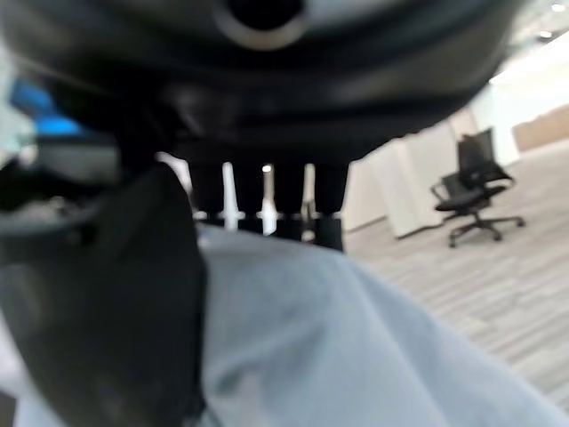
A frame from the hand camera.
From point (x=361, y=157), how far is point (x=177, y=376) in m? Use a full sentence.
distance from point (x=361, y=157) to point (x=177, y=376) is roughly 0.085 m
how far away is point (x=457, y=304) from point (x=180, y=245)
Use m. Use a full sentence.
Point (x=180, y=245) and point (x=457, y=304) sit about 1.605 m from each other.
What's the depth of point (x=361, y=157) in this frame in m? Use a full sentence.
Seen from the camera, point (x=361, y=157) lies at a depth of 0.094 m.
